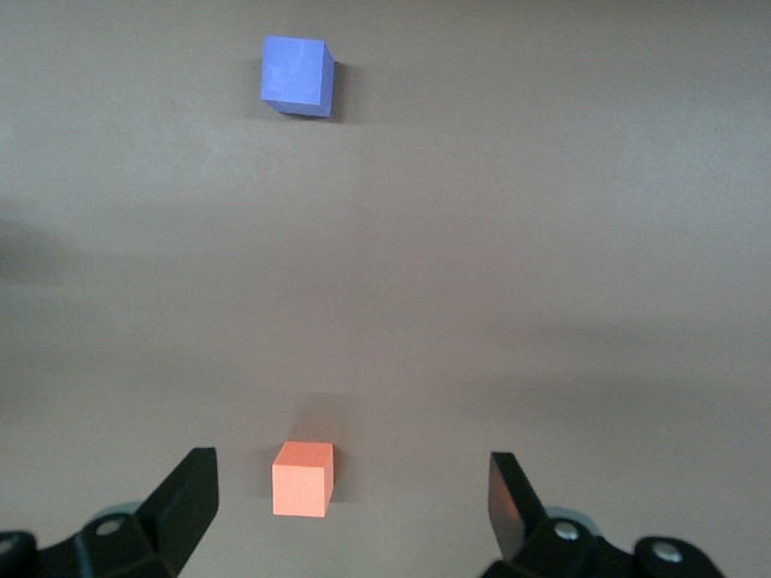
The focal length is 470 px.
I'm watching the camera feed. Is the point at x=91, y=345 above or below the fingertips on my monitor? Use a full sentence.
In the image, the point at x=91, y=345 is above the fingertips.
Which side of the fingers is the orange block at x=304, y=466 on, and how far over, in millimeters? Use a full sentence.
The left/right displacement of the orange block at x=304, y=466 relative to the tool tip is 82 mm left.
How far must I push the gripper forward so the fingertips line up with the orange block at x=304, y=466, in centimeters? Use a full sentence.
The forward offset of the orange block at x=304, y=466 from the gripper's fingertips along the gripper's pointing direction is 34.9 cm.
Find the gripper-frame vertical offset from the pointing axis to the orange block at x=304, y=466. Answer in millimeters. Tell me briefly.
Go 183 mm down.
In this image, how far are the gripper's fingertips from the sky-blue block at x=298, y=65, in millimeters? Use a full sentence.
The sky-blue block at x=298, y=65 is located 406 mm from the end effector's fingertips.
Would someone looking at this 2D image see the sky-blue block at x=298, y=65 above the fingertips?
Yes.
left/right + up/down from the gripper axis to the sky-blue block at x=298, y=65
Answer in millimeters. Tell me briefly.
The gripper should go 74 mm left and 243 mm up.
